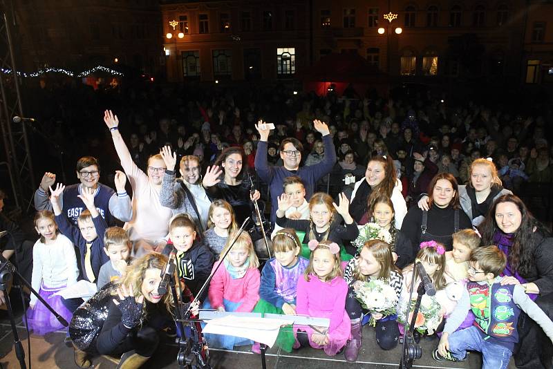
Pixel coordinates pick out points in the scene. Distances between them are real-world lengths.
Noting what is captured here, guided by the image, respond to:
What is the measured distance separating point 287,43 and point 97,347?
30603 mm

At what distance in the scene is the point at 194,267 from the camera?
371cm

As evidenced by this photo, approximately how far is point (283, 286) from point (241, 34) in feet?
102

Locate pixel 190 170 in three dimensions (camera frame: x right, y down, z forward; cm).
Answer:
(-92, -15, 445)

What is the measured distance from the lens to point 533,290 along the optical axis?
322 cm

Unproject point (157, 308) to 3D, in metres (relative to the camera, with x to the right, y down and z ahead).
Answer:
(-0.95, 1.00, 3.32)

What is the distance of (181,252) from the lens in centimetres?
371

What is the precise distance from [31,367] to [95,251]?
1.07 m

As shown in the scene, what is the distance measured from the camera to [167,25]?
3434 cm

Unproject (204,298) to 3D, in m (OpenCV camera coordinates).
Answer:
(-0.65, 1.02, 3.70)

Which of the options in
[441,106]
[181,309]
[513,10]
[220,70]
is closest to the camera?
[181,309]

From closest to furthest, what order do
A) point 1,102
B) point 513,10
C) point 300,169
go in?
point 300,169 < point 1,102 < point 513,10

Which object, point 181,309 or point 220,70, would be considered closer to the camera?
point 181,309

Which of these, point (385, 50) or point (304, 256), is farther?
point (385, 50)

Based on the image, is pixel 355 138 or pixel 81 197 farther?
pixel 355 138

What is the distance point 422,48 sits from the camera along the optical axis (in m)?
29.2

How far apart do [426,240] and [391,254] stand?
0.73 metres

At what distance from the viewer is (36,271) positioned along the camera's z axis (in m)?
3.96

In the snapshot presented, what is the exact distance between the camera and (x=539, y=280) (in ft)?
10.7

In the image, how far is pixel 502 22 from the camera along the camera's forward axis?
91.4 ft

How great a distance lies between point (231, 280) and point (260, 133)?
5.41 ft

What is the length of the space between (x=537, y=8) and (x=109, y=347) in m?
33.7

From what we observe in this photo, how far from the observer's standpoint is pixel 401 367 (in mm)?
2467
